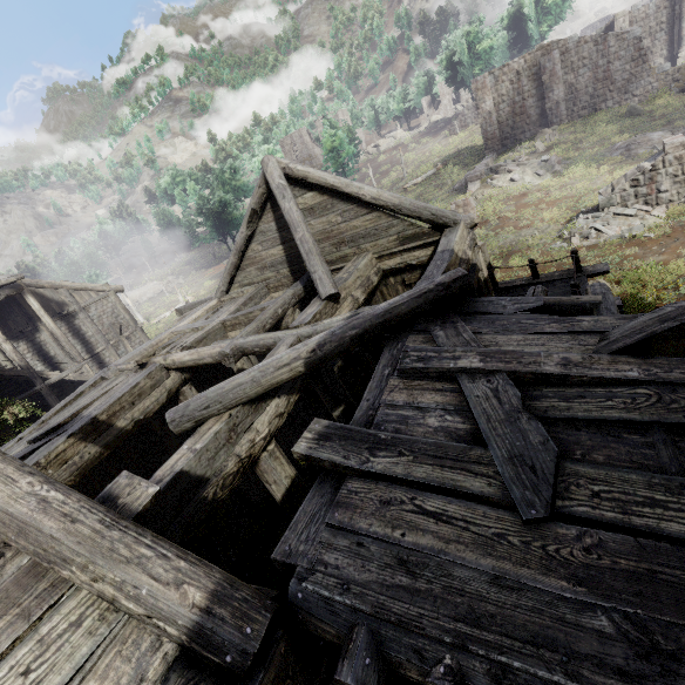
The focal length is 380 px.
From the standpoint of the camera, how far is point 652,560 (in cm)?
231

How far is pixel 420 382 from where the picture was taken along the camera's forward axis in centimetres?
428

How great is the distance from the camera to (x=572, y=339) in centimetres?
437

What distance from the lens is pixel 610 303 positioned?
4.98 meters

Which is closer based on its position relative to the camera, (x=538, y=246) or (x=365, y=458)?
(x=365, y=458)

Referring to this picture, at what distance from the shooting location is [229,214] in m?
55.6

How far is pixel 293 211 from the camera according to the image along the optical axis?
9.07 meters

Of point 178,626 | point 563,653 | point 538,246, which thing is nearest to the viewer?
point 563,653

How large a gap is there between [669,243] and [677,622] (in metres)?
16.4

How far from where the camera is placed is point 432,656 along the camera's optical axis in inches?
85.4

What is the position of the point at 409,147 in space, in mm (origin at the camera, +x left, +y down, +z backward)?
(-10875, -31680, -61960)

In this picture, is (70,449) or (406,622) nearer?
(406,622)

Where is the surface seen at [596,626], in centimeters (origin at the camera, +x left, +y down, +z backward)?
(-142, 159, -210)

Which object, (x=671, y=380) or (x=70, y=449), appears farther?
(x=70, y=449)

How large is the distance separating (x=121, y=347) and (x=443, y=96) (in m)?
82.1

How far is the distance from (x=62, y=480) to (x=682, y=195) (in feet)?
73.8

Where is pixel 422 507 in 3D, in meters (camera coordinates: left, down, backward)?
(-0.62, 1.28, -2.90)

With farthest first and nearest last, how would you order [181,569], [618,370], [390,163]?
1. [390,163]
2. [618,370]
3. [181,569]

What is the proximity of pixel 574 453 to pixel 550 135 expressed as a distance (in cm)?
3224

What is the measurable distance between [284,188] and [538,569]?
9352 millimetres

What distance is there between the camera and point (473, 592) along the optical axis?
2.36 m

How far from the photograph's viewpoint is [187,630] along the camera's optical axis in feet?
7.38

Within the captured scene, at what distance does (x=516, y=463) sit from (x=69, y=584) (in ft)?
11.2
